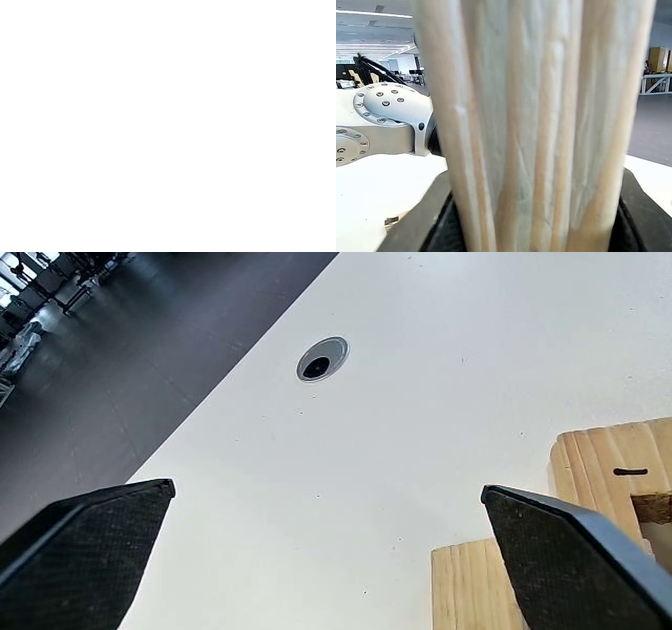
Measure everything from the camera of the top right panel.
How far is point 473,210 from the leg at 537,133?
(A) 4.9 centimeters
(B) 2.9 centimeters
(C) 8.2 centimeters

B

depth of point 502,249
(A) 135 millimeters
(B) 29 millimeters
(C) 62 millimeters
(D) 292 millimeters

C

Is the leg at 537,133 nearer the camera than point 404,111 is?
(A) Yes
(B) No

A

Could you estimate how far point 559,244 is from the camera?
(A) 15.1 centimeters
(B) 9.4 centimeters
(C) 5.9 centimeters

C

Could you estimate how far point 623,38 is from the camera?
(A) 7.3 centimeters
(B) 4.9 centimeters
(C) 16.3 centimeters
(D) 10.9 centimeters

B

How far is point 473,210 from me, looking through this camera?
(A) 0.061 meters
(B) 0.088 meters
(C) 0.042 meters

A

